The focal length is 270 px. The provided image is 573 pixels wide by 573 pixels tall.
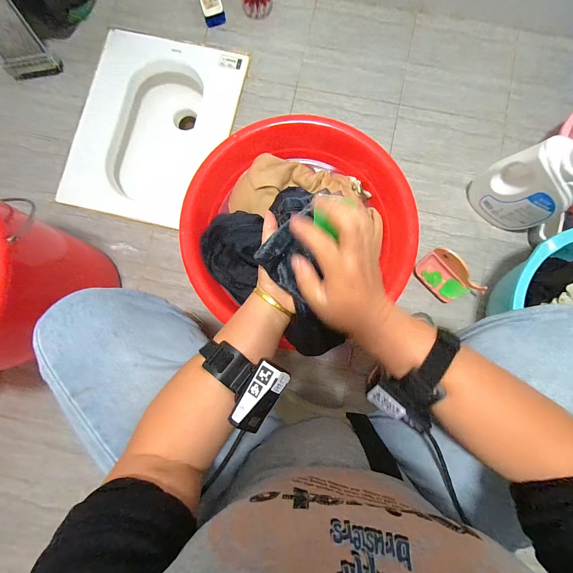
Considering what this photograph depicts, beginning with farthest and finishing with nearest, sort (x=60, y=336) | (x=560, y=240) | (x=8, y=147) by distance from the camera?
(x=8, y=147)
(x=560, y=240)
(x=60, y=336)

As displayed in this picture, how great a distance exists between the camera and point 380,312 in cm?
27.4

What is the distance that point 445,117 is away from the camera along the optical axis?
72.7 centimetres

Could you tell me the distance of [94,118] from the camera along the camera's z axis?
2.442 feet

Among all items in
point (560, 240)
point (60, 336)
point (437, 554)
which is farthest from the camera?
point (560, 240)

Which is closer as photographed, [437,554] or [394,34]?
[437,554]

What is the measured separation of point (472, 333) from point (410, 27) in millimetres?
901

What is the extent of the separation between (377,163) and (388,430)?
495 millimetres

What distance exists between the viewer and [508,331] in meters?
0.313

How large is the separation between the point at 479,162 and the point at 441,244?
9.61 inches

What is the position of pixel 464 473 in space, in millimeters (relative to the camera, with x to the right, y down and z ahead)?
(195, 204, 295)

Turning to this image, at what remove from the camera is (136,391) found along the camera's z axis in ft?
0.915

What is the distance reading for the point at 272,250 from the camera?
29.9cm

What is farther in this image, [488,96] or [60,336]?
[488,96]

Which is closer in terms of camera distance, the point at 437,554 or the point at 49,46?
the point at 437,554

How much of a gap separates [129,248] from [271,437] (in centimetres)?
60.8

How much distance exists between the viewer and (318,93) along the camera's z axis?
750 mm

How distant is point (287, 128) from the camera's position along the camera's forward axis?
1.874 feet

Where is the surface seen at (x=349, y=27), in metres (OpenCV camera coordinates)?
(0.177, -0.727, 0.759)

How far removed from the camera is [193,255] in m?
0.550

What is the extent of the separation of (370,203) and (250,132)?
0.990ft

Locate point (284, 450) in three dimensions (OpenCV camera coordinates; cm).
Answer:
(-0.3, 20.2, 33.2)

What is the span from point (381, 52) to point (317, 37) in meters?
0.186
